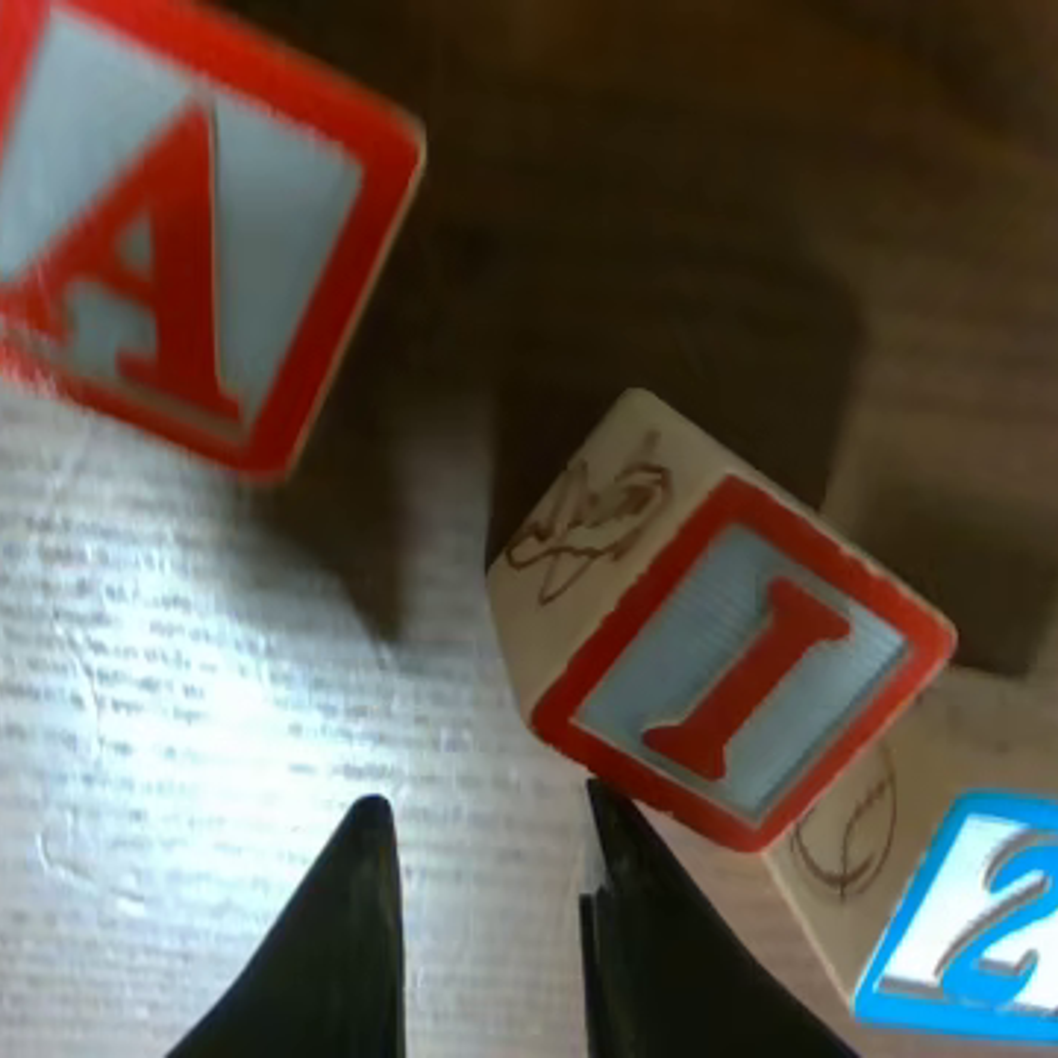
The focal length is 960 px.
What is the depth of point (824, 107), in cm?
9.7
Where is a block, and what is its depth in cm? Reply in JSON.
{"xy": [718, 648], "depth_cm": 8.6}
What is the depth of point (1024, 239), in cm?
10.3
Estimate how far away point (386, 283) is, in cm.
9.9
